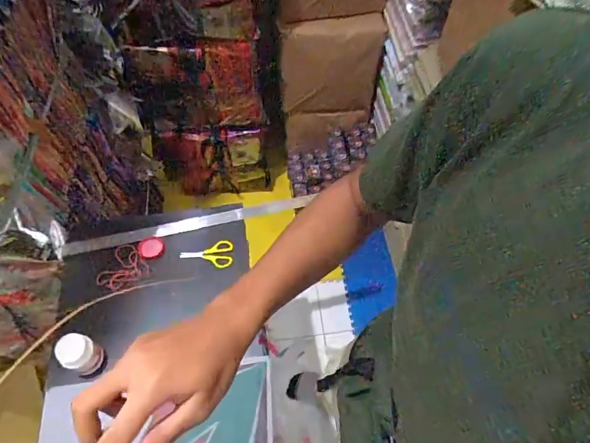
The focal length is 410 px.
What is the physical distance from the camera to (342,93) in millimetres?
1718

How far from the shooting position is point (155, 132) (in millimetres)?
1558

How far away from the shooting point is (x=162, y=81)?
56.69 inches

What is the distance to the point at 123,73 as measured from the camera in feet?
4.59

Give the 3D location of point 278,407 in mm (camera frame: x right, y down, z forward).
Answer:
(-56, 640, 1407)

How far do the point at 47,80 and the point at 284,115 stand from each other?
874 mm

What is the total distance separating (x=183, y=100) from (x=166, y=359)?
1.34 meters

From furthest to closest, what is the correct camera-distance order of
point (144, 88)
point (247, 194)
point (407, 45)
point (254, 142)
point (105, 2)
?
1. point (247, 194)
2. point (254, 142)
3. point (144, 88)
4. point (407, 45)
5. point (105, 2)

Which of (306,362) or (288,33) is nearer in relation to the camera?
(288,33)

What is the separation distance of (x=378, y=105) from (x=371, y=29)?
279mm

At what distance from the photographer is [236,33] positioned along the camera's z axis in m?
1.21

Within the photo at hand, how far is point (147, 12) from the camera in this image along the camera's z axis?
3.700ft

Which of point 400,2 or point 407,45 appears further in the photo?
point 400,2

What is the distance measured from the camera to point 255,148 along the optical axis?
1.72 m

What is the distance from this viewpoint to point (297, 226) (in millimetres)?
468

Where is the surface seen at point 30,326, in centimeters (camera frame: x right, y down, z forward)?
(-70.0, 27.6, 108.1)

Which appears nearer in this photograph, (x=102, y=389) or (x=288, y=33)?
(x=102, y=389)

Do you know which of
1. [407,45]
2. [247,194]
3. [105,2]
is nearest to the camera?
[105,2]

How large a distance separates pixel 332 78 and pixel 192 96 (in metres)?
0.55

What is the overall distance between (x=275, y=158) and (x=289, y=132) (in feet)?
0.45

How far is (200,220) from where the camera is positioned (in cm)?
94.6

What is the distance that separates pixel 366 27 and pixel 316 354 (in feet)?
3.98

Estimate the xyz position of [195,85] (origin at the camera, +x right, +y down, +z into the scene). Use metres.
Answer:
(-0.353, -0.481, 1.450)
